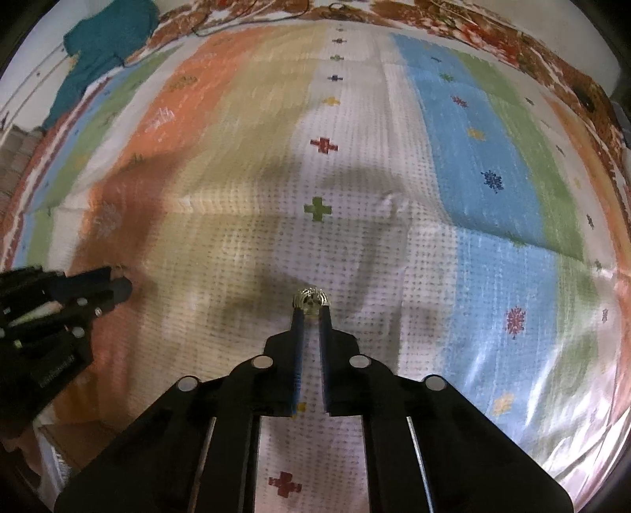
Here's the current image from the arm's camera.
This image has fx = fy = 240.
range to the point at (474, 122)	18 cm
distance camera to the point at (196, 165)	17 cm
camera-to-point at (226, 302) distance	13 cm
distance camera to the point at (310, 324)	13 cm
